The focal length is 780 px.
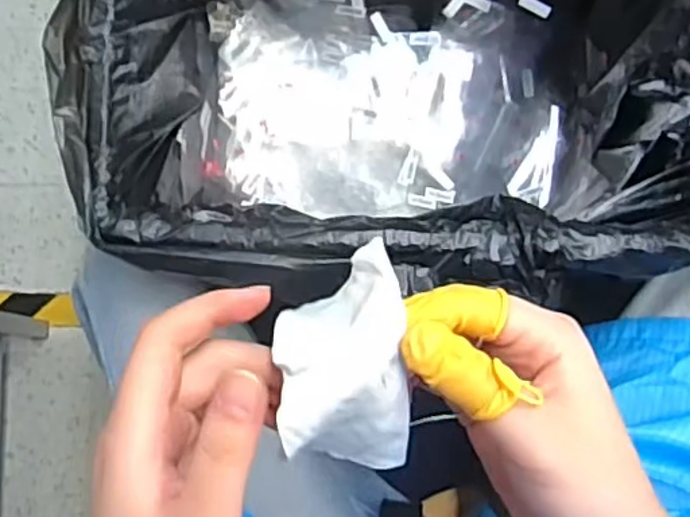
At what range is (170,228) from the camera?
1.697 ft

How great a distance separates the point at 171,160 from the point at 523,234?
0.307 meters

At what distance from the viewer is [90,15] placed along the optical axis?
53.9 cm

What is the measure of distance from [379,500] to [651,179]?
322 mm

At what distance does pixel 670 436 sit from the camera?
1.627 ft

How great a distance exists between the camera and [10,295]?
110.1 cm

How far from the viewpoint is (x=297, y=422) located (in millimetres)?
265

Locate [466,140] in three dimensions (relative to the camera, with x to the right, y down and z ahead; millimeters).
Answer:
(125, -121, 801)

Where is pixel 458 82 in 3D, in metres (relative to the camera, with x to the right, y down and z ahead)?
(0.115, -0.177, 0.785)

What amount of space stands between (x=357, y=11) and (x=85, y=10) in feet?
1.008

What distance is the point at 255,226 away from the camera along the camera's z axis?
0.519 meters

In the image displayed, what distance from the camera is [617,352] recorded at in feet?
1.867

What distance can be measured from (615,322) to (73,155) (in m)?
0.409

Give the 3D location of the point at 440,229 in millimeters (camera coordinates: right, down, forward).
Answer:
(62, -19, 511)

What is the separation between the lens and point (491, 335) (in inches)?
10.62

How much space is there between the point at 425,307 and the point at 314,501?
13.48 inches

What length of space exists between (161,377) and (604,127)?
21.88 inches

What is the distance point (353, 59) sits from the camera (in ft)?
2.590
